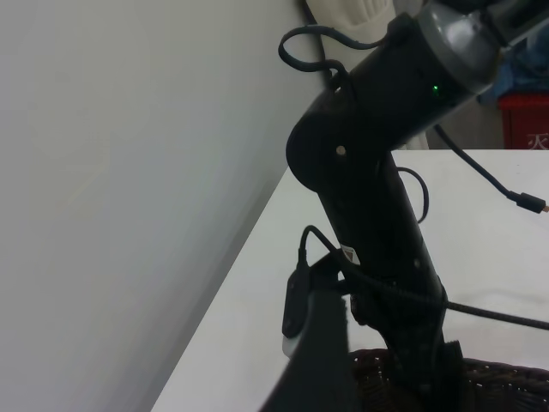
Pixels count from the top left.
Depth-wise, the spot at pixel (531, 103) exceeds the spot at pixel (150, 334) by 0.594m.
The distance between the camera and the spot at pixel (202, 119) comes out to 0.841m.
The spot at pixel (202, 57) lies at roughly 0.830m from the camera.
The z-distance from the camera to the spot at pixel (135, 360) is 0.752m.
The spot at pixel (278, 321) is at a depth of 0.732m.
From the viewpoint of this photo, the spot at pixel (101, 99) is 0.658m away.
